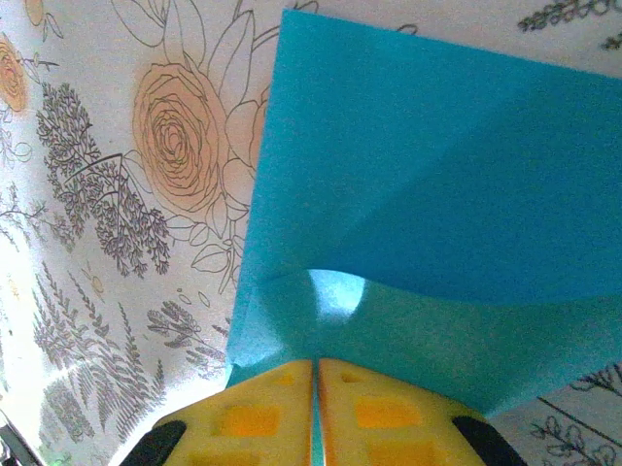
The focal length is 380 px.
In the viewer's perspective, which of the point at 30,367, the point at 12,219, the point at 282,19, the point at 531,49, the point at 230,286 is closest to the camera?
the point at 531,49

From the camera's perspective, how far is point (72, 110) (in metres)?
0.13

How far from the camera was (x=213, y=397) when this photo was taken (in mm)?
71

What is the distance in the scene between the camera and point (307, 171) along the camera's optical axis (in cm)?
7.5

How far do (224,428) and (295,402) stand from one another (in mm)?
13

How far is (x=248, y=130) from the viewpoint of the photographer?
85mm

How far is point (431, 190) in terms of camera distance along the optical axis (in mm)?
62

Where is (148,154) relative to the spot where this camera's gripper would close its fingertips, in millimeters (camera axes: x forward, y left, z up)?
(17, 49, 58)

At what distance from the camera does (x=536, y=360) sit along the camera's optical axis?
6.1 centimetres

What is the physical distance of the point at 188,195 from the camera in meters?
0.10

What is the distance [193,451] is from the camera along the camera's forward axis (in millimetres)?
55

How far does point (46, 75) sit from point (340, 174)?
126mm

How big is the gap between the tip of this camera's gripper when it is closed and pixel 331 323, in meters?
0.02

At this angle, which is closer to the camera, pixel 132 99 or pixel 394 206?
pixel 394 206

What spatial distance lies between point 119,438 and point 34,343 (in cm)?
9.9

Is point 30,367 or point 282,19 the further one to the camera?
point 30,367

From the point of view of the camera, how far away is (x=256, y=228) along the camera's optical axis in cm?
8.9

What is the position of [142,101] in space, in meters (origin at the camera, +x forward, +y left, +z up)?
(0.105, 0.048, 0.036)

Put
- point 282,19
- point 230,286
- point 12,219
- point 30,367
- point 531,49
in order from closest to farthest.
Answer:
1. point 531,49
2. point 282,19
3. point 230,286
4. point 12,219
5. point 30,367

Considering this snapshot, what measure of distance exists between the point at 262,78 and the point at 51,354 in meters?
0.24

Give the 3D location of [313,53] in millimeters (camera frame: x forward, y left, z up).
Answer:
(68, 0, 32)

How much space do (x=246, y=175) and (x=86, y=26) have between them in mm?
72

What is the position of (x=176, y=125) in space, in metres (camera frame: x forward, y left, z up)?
(0.099, 0.036, 0.028)

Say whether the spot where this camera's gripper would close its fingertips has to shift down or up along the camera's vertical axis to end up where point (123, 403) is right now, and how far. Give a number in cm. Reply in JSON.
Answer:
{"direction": "down", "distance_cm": 4.7}

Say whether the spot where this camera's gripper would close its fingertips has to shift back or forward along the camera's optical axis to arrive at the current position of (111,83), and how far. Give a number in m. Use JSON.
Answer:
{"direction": "forward", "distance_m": 0.017}

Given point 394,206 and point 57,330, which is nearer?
point 394,206

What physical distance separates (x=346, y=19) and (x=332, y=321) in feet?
0.19
